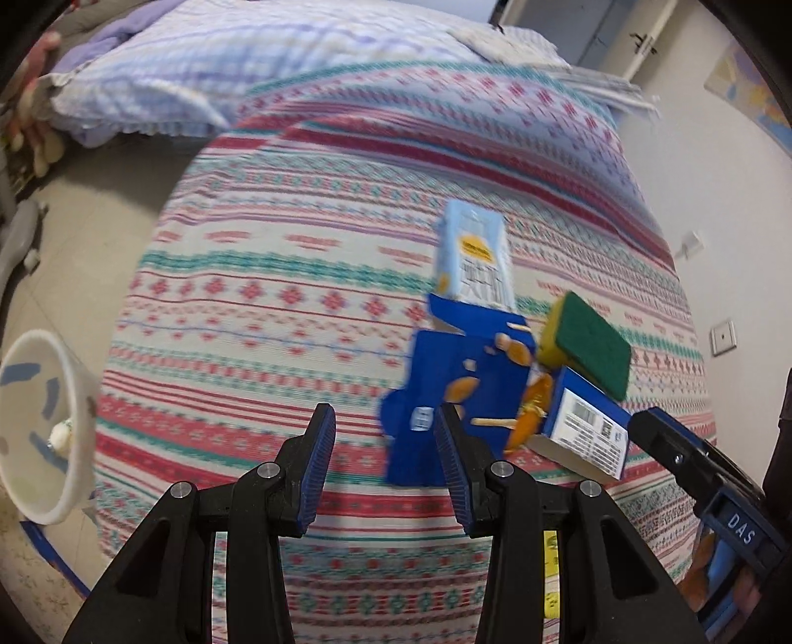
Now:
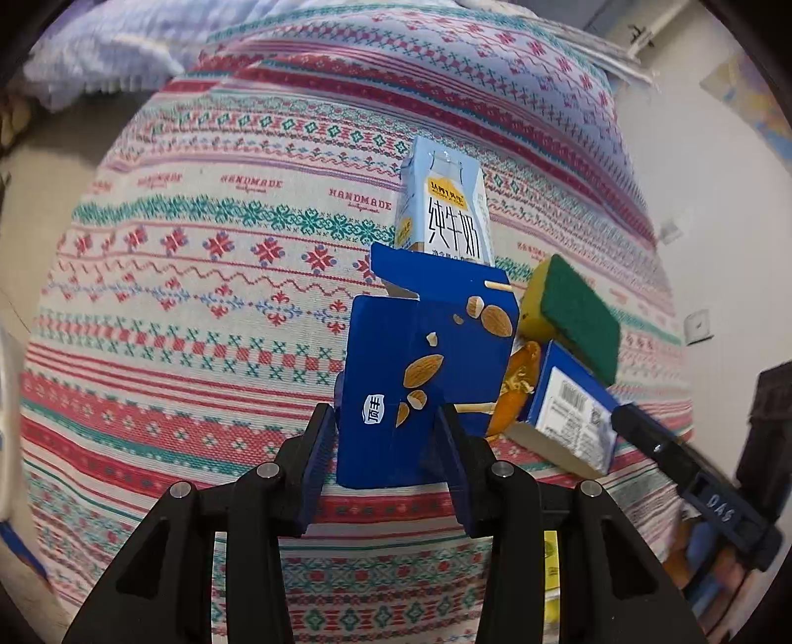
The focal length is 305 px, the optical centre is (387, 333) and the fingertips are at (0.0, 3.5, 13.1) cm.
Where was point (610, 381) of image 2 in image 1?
[620, 397]
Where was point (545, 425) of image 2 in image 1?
[559, 436]
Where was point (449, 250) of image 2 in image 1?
[479, 299]
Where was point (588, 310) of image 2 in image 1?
[599, 338]
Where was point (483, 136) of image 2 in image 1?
[504, 183]
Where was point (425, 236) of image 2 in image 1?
[459, 289]
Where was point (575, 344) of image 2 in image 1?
[586, 367]
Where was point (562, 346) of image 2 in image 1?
[574, 370]
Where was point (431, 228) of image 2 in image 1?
[464, 281]
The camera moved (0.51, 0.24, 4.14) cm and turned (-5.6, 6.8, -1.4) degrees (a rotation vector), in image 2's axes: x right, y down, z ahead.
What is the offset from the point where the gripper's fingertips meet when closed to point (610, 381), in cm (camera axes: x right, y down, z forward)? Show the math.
Same point in image 1: (620, 397)
Lens distortion: too large to triangulate
Depth by eye ≈ 16.6 cm
Right of the camera ≈ 15.3 cm
Down from the camera ≈ 3.3 cm
From the fingertips = (right, down, depth) - fingertips = (15.3, 3.3, 16.6) - (0.0, 3.5, 13.1) = (15.3, -0.2, 3.5) cm
Would the fingertips close on that exact spot? no
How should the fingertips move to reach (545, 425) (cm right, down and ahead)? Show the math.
Same point in image 1: (559, 436)
Lens distortion: too large to triangulate
Depth by eye ≈ 14.0 cm
Right of the camera ≈ 8.3 cm
Down from the camera ≈ 4.8 cm
From the fingertips = (right, down, depth) - fingertips = (8.3, 4.8, 14.0) - (0.0, 3.5, 13.1) = (8.3, 1.3, 0.9) cm
Would the fingertips close on that exact spot? no
